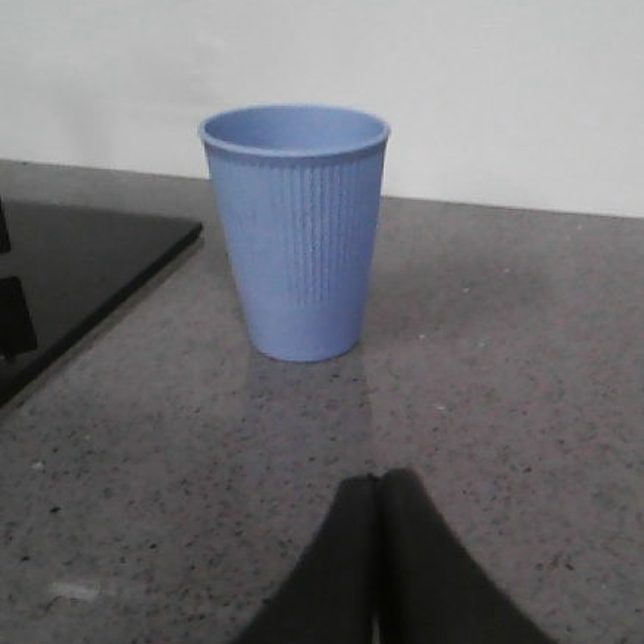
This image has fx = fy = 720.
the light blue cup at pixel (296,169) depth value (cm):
28.3
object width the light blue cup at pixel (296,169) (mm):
68
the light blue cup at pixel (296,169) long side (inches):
4.8
